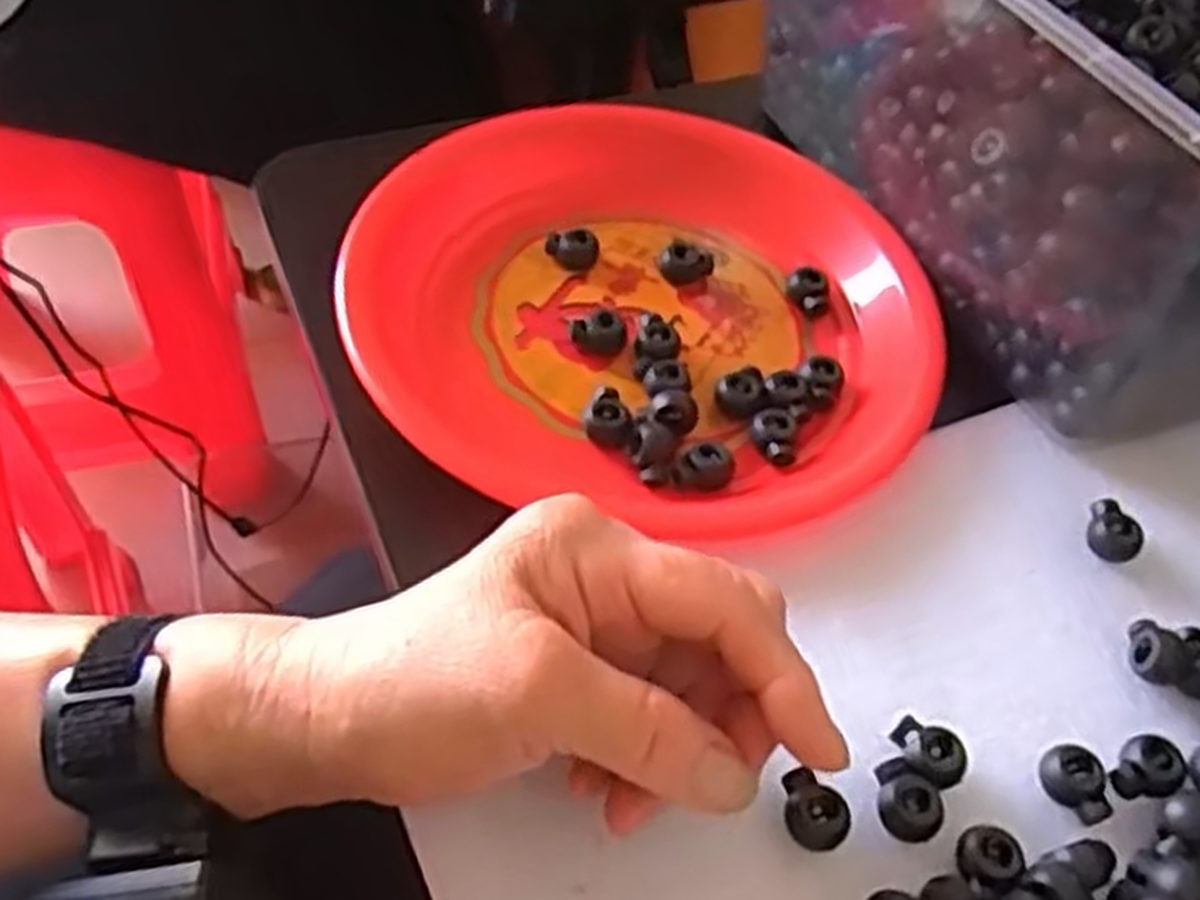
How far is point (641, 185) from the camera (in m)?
0.452
